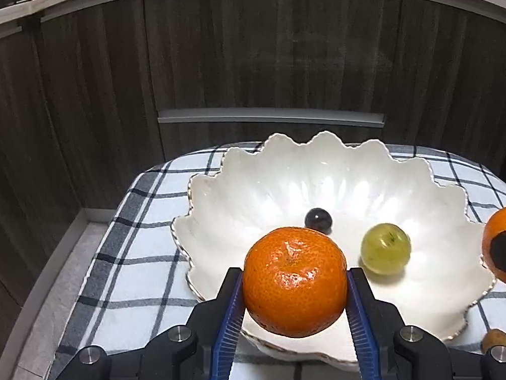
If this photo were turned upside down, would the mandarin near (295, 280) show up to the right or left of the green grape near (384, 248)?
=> right
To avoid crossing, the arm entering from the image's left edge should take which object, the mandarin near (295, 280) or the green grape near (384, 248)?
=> the mandarin
